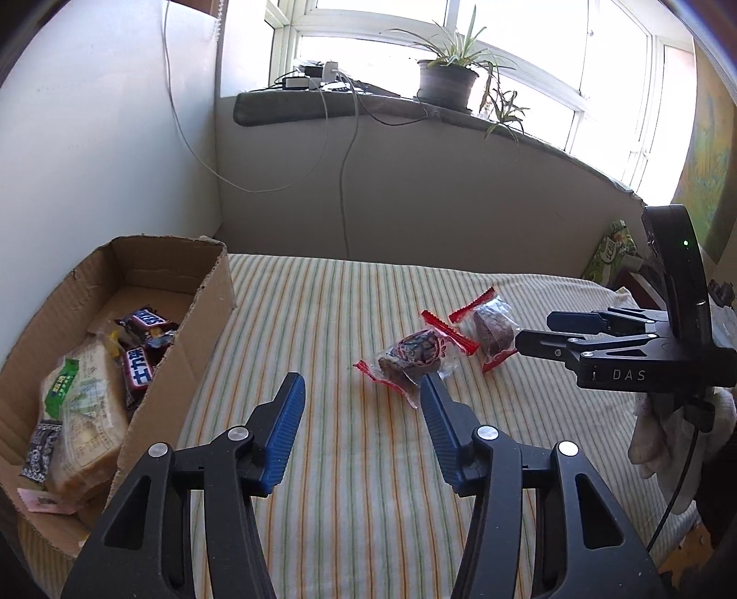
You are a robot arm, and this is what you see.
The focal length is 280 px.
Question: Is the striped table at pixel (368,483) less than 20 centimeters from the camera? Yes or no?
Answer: yes

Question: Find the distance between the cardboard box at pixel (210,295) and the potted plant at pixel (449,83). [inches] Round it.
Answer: approx. 25 inches

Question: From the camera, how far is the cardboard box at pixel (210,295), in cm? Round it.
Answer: approx. 18 centimeters

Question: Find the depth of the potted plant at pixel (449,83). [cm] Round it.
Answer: approx. 46 centimeters

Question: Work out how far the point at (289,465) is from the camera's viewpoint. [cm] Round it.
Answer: approx. 15 centimeters

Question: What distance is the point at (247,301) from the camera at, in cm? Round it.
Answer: approx. 26 centimeters

